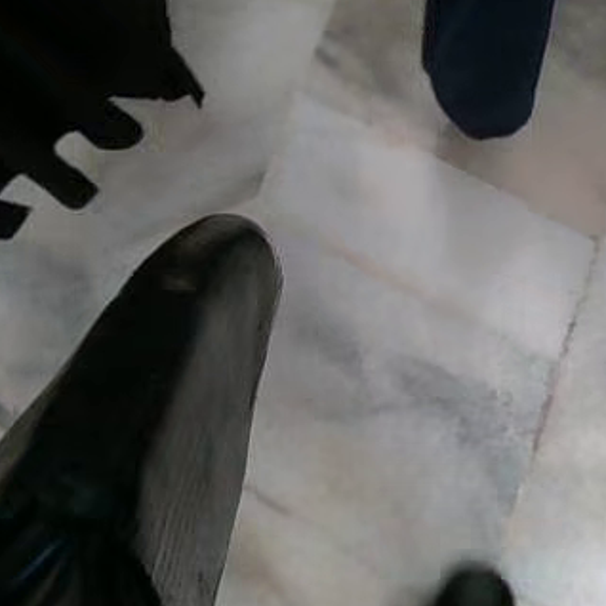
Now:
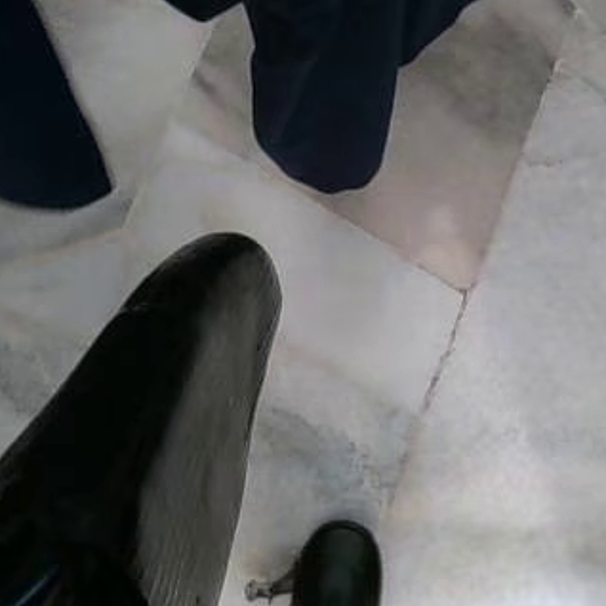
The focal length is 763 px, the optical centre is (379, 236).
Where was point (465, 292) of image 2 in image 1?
[597, 239]
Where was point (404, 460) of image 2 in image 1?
[547, 405]
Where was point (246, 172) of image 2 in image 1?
[372, 137]
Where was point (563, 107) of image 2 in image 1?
out of view
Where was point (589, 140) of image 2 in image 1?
out of view
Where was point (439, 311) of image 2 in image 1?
[571, 258]
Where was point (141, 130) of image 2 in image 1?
[271, 105]
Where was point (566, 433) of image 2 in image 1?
out of view
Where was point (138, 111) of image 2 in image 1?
[266, 88]
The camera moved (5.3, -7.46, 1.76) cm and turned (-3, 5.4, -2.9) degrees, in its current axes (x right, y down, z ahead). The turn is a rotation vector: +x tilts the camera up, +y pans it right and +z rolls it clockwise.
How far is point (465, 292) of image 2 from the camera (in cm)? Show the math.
In image 1: (597, 239)
Lens distortion: small
With the camera's turn undone = (597, 239) rotated by (3, -5.4, 2.9) degrees = (522, 208)
Parallax in y = 208 - 292 = -84 px
Pixels from centre = 208 - 236 = -28 px
Depth = (focal length * move down - pixels from centre * move ahead) / parallax = (763 * (-7.46) - (-28) * 1.76) / (-84) = (-5691.98 - (-49.28)) / (-84) = -5642.7 / (-84) = 67.2 cm
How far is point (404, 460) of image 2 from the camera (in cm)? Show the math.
In image 1: (547, 405)
Lens distortion: small
With the camera's turn undone = (547, 405) rotated by (3, -5.4, 2.9) degrees = (464, 367)
Parallax in y = 367 - 460 = -93 px
Pixels from centre = 367 - 236 = 131 px
Depth = (focal length * move down - pixels from centre * move ahead) / parallax = (763 * (-7.46) - 131 * 1.76) / (-93) = (-5691.98 - 230.56) / (-93) = -5922.54 / (-93) = 63.7 cm
